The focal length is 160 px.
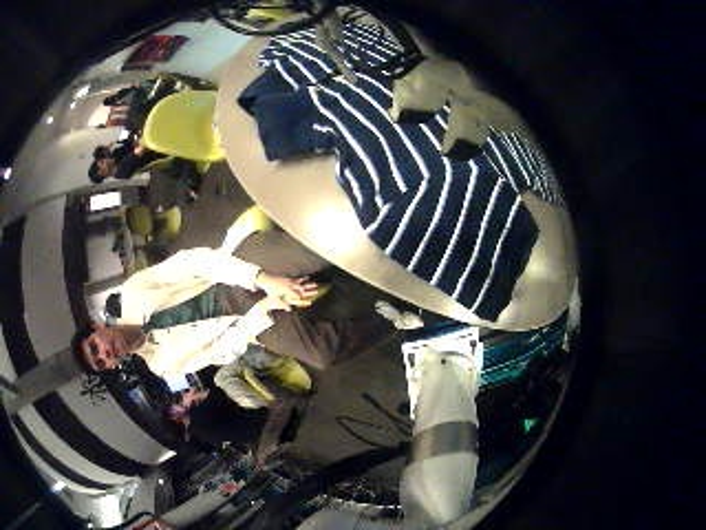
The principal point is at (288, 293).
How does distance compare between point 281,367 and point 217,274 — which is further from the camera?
point 281,367

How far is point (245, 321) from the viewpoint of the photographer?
600mm

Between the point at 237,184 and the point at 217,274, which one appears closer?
the point at 217,274

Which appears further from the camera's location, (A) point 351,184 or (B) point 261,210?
(B) point 261,210

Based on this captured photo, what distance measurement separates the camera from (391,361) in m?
0.955

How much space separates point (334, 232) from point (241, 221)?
0.591 metres

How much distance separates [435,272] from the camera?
0.133 m

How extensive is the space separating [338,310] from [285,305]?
0.596 metres

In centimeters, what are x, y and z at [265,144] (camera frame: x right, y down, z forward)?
(-2.7, -18.7, 16.1)

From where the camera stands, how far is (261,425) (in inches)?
36.40

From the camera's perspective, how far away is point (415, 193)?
0.388 feet

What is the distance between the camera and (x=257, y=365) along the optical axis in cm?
115.8

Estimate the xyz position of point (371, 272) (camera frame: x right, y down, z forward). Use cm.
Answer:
(9.8, -2.5, 18.0)

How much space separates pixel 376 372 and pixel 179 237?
3.046 metres

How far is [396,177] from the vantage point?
0.413ft

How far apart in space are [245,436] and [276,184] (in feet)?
4.236

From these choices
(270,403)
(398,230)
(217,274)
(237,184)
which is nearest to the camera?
(398,230)

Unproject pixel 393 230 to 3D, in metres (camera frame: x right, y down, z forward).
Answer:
(0.109, -0.065, 0.145)

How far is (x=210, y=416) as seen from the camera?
2.931ft

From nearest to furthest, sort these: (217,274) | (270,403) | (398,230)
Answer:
1. (398,230)
2. (217,274)
3. (270,403)

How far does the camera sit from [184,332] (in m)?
0.579

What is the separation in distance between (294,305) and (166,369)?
619mm

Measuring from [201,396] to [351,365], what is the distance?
1.153m
